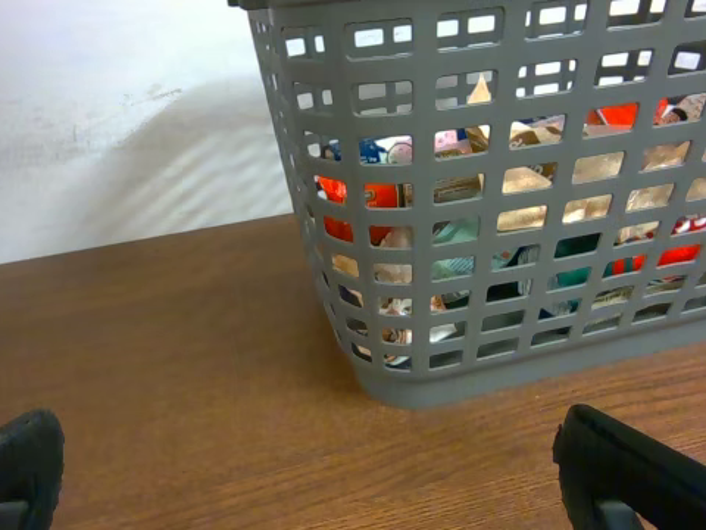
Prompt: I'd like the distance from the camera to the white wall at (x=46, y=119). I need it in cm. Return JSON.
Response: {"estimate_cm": 49.7}

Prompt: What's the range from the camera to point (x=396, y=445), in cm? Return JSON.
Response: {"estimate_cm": 30.7}

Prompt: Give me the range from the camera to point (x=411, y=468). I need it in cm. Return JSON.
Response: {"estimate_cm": 29.1}

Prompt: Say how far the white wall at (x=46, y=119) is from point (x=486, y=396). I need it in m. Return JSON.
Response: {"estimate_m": 0.519}

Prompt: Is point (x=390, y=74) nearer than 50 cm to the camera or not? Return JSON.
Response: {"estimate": true}

